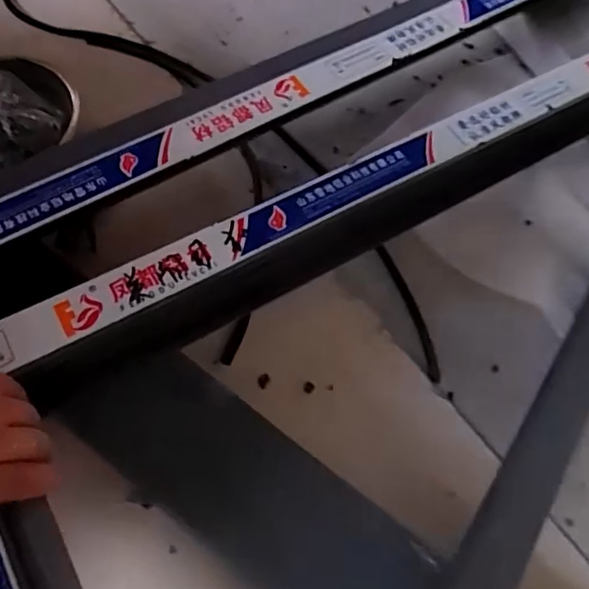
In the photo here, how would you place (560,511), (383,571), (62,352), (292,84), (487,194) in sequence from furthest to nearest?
(487,194), (560,511), (292,84), (383,571), (62,352)

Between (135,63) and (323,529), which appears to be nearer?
(323,529)

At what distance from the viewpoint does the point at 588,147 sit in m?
0.76

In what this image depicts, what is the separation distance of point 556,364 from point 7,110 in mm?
601

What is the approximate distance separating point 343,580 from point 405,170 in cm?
33.9

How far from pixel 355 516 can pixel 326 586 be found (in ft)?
0.18

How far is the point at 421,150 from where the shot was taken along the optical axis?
21.56 inches

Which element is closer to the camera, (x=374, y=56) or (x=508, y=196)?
(x=374, y=56)

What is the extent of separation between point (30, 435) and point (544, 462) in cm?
40.4

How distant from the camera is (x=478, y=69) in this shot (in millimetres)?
785

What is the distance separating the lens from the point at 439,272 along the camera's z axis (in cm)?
64.0

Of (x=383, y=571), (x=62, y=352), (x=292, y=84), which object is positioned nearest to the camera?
(x=62, y=352)

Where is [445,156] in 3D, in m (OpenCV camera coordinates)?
(0.134, -0.133, 0.552)

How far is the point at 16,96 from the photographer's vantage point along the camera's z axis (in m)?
0.55

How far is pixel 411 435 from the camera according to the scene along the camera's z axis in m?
0.59

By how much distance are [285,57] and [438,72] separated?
309mm

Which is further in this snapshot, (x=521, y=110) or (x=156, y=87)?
(x=156, y=87)

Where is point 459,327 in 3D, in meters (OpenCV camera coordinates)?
(0.161, 0.027, 0.643)

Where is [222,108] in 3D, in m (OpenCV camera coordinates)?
(-0.069, -0.175, 0.508)

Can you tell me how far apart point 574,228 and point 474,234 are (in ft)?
0.37

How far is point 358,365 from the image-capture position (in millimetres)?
591

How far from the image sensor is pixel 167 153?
47.2 cm

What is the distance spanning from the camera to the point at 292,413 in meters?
0.57
